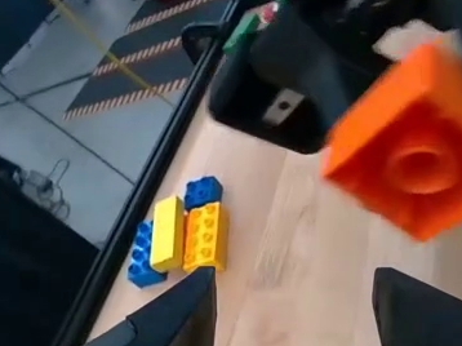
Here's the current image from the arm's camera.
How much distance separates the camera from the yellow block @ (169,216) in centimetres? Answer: 38.0 cm
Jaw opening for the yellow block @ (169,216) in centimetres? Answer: 2.8 cm
